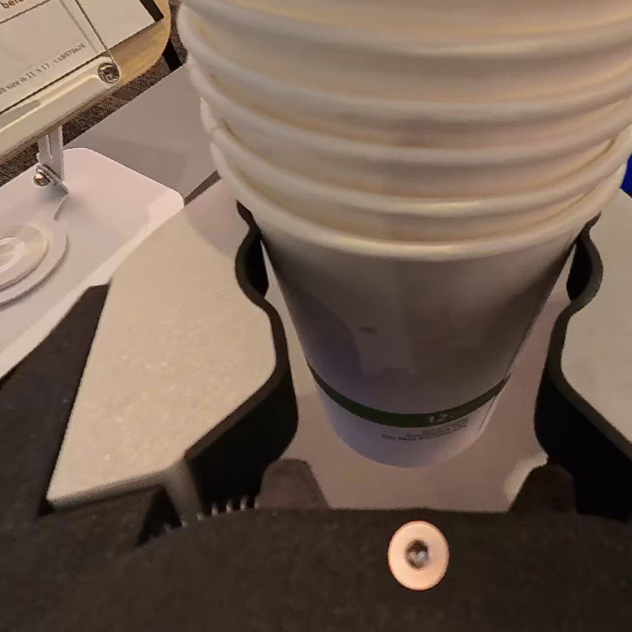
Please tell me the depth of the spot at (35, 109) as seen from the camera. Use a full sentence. The distance from the camera to the spot at (35, 109) is 11.4 inches.
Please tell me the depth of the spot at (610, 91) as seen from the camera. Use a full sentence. The distance from the camera to the spot at (610, 91) is 2.2 inches.
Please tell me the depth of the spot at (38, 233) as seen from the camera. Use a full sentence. The distance from the camera to the spot at (38, 233) is 17.1 inches.
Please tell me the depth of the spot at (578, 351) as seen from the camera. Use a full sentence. The distance from the camera to the spot at (578, 351) is 2.9 inches.
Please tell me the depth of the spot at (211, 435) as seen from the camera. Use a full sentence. The distance from the camera to the spot at (211, 435) is 2.9 inches.
